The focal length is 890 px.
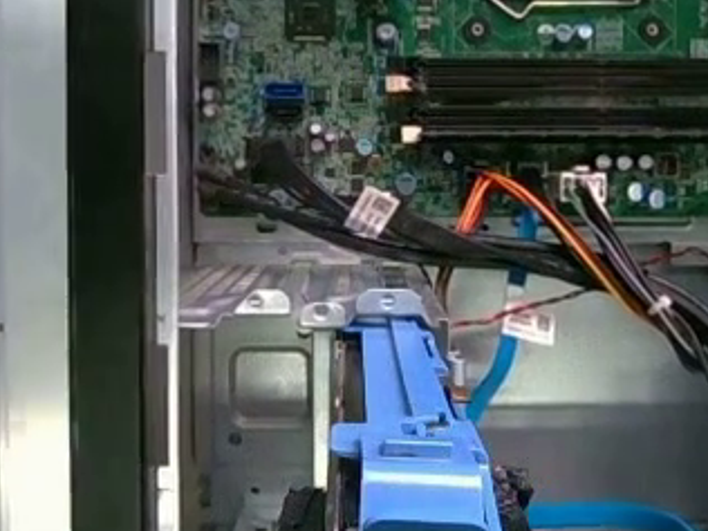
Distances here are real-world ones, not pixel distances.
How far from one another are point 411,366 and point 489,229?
176 millimetres

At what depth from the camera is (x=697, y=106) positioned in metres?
0.369

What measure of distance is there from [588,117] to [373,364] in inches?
8.31

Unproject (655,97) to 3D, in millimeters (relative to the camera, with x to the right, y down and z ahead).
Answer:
(127, -71, 370)

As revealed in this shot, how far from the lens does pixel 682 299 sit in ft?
1.085

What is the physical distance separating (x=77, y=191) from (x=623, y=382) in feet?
0.901

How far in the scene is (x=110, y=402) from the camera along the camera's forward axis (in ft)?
0.750

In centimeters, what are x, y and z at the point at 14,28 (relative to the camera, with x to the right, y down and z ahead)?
(-15.3, -10.7, 39.1)

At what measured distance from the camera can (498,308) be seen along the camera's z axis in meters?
0.344

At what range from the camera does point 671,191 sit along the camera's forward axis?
1.240ft

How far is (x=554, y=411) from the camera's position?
40.8cm

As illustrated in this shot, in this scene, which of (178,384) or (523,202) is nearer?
(178,384)

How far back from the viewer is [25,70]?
1.290 feet

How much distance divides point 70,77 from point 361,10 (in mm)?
179

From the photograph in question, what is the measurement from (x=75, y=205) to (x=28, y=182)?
194 mm

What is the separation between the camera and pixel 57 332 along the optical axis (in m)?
0.406

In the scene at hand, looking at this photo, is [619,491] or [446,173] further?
[619,491]

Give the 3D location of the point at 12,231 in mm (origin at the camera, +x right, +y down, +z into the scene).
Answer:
(-155, -15, 401)

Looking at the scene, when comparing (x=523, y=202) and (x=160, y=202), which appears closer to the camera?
(x=160, y=202)

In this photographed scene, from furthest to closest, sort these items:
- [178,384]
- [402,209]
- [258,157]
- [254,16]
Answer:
[254,16]
[258,157]
[402,209]
[178,384]

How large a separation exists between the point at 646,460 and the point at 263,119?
0.752 ft

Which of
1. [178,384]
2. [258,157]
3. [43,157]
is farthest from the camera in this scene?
[43,157]

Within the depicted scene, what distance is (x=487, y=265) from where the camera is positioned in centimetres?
33.0
